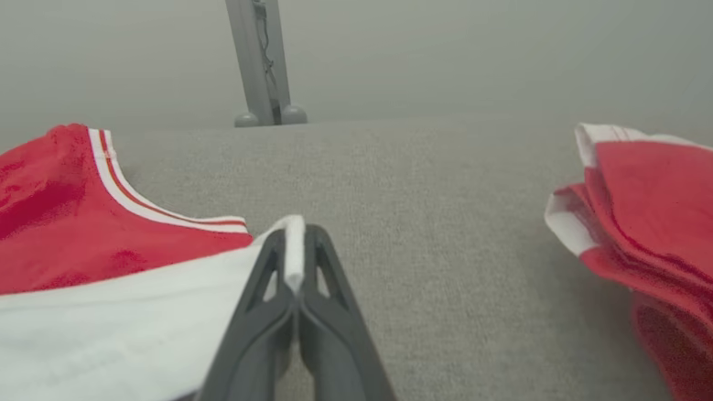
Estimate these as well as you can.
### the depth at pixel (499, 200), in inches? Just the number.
11.2

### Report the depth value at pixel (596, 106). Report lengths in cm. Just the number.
70.7

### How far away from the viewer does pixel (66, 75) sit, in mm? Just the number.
628

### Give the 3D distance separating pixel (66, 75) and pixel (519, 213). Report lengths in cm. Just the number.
66.7

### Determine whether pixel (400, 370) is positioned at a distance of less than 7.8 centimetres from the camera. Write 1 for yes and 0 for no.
0

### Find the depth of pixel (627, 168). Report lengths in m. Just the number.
0.201

